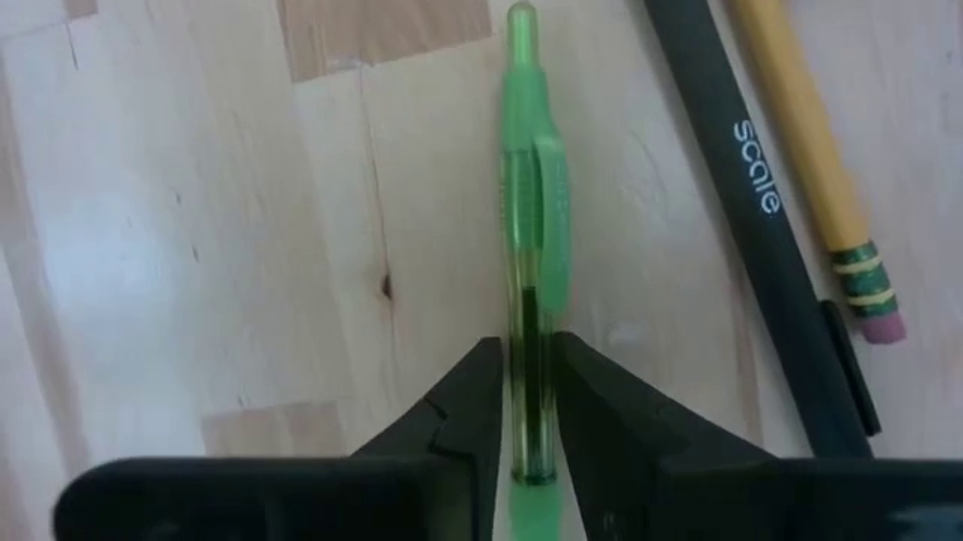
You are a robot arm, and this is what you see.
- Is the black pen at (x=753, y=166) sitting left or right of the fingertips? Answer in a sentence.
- With respect to the fingers, the black pen at (x=753, y=166) is located on the right.
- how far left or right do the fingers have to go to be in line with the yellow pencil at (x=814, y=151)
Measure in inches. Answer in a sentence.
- The lateral offset of the yellow pencil at (x=814, y=151) from the gripper fingertips is 1.9 in right.
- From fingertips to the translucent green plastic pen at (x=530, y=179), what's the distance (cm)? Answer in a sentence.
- The distance from the fingertips to the translucent green plastic pen at (x=530, y=179) is 4.0 cm.
